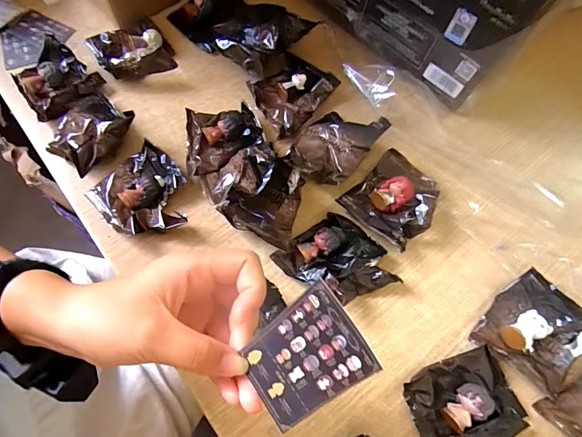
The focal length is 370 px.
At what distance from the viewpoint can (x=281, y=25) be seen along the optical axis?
0.388m

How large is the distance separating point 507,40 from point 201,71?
310mm

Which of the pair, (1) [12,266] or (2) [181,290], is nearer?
(2) [181,290]

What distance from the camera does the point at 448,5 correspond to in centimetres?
35.8

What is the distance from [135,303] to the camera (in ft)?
0.594

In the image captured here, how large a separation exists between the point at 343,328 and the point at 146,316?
0.317 feet

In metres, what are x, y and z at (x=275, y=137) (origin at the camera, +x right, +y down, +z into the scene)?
(-0.018, -0.089, 0.408)

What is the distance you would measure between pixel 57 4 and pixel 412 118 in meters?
0.479

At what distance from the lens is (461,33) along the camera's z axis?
0.370 m

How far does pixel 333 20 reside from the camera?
1.542ft

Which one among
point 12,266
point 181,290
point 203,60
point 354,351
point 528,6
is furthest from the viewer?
point 203,60

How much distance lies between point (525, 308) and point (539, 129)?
211mm

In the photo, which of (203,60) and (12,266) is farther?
(203,60)

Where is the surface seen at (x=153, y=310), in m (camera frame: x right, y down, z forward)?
(-0.071, 0.047, 0.180)

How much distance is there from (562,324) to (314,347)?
10.92 inches

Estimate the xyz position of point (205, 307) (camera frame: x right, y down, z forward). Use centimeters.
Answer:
(-5.1, 5.3, 21.2)

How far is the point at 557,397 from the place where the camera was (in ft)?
1.073

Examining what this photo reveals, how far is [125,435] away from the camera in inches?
15.22

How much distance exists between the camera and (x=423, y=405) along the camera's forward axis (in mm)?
314

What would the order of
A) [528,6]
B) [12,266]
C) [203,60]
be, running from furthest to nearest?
[203,60]
[528,6]
[12,266]

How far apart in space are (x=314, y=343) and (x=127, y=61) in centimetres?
38.0

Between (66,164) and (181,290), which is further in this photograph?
(66,164)

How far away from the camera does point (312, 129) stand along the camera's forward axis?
0.399 metres
